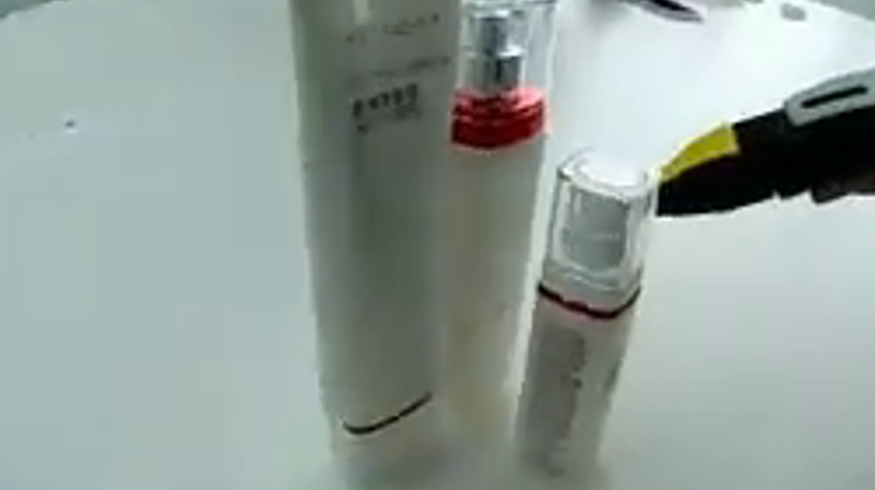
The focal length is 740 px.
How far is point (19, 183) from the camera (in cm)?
41.9
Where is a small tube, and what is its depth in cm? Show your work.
Pixel: (600, 211)
Endpoints: (533, 305), (633, 324)
Apparent size = sqrt((633 - 533)^2 + (324 - 305)^2) = 102 px
Actual size: about 3.2 cm
Distance = focal length * actual size / apparent size = 740 * 3.2 / 102 = 23.2 cm
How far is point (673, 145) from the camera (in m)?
0.584
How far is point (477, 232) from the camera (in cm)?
24.2
